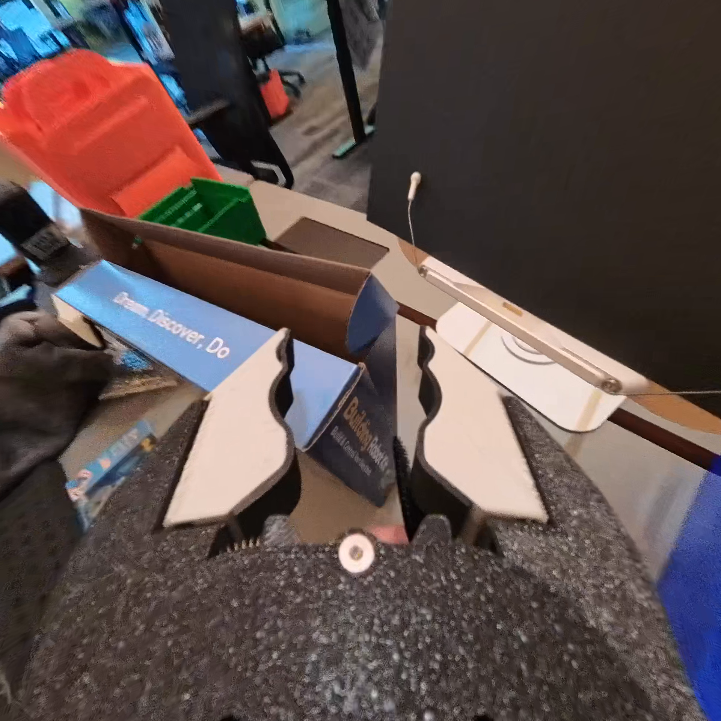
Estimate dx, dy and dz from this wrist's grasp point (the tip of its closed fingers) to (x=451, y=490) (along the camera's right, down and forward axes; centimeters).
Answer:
(2.1, 4.3, -8.7)

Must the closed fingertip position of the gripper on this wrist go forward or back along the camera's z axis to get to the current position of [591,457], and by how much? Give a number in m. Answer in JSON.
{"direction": "forward", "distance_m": 0.160}

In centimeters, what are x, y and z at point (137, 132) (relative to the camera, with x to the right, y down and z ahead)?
(-44.6, -45.6, 60.5)

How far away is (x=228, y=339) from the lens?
190 millimetres

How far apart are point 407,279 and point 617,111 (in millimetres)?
340

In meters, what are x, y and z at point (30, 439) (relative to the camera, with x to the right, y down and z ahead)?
(-0.485, 0.117, 0.444)

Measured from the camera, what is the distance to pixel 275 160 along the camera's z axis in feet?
3.84

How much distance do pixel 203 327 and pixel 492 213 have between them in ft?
0.79

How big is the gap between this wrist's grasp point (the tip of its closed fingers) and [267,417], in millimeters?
79

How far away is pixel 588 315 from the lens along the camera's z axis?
0.732 feet

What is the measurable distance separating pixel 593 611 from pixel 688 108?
236 millimetres

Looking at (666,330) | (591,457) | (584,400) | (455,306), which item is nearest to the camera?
(666,330)

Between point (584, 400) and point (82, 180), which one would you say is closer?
point (584, 400)

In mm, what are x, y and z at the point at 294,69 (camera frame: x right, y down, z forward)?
(-832, -3655, 3796)

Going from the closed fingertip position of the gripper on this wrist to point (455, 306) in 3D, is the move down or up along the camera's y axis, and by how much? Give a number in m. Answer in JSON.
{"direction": "up", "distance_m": 0.065}

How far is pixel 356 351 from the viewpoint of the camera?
172mm

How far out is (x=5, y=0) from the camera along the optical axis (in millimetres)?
3361

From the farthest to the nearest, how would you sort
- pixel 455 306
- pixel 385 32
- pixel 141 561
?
pixel 455 306
pixel 385 32
pixel 141 561

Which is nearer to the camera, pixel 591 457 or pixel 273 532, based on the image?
pixel 273 532

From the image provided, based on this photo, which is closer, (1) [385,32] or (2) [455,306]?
(1) [385,32]

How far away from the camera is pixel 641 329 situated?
20.1 cm

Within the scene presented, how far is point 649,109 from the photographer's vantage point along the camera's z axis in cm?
16.3

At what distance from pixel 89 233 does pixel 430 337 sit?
349 mm

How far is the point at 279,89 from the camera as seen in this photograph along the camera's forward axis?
2.92 metres

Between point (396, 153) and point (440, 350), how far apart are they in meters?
0.28

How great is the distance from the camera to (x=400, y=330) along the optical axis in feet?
1.49

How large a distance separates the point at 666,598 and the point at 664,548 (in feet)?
0.17
